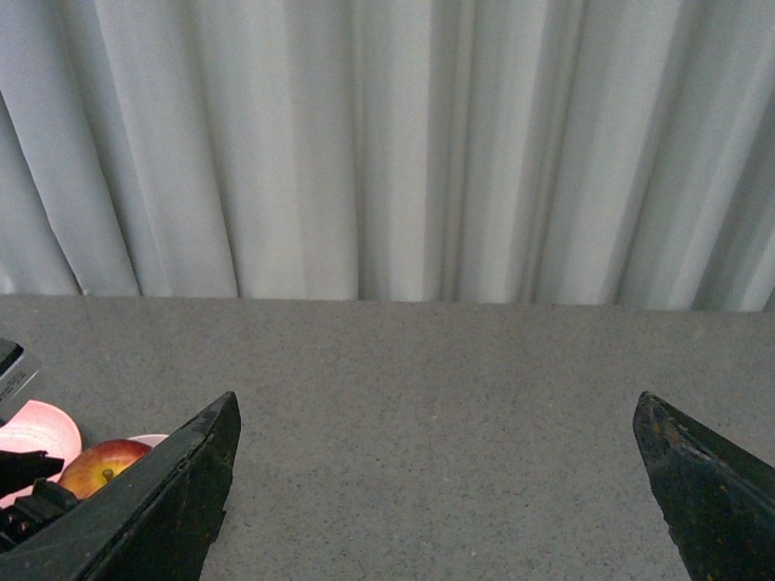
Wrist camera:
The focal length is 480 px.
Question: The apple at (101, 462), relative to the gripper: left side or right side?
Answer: left

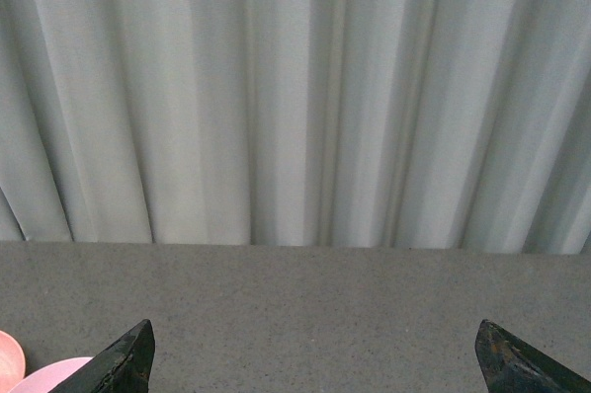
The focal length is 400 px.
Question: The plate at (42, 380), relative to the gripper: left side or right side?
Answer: left

